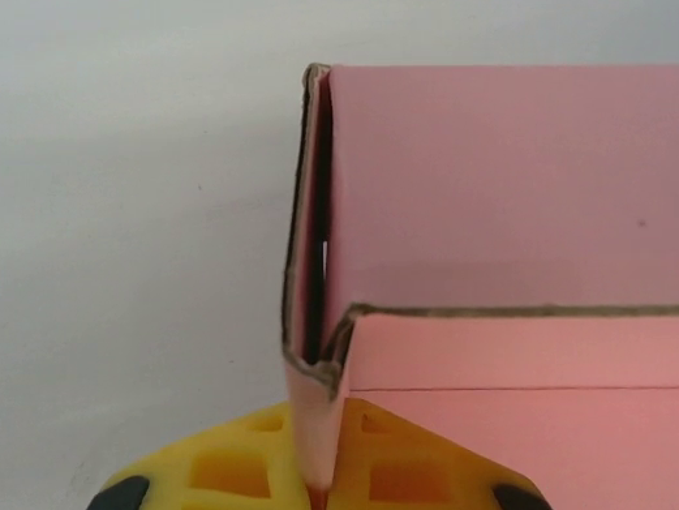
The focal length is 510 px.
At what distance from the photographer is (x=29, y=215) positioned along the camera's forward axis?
253 mm

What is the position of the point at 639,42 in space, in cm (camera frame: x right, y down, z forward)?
(21.2, -15.0, 36.1)

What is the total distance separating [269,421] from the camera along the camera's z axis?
8.1cm

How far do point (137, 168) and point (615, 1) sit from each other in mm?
361

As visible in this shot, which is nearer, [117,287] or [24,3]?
[117,287]

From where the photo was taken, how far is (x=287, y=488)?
0.212 feet

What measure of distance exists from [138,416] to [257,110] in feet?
0.58

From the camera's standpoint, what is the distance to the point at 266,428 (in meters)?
0.08

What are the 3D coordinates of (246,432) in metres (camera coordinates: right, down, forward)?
(-0.014, 0.027, 0.077)

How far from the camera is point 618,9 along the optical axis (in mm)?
374

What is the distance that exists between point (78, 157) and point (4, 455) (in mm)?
150

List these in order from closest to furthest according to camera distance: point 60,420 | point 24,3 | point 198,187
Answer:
point 60,420 < point 198,187 < point 24,3

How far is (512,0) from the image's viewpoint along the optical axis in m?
0.37

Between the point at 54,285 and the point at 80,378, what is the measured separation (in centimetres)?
4.9

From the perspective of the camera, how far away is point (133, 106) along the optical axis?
28.9cm

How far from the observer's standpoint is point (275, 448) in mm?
74

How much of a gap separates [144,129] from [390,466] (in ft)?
0.86

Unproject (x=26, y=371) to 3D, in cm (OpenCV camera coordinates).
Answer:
(-13.8, 5.1, 22.1)

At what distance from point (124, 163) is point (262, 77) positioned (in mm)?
99

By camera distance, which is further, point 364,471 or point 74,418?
point 74,418

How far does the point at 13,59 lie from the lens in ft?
0.97

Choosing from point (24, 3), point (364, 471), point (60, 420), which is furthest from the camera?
point (24, 3)

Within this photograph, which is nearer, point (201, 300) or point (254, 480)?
point (254, 480)
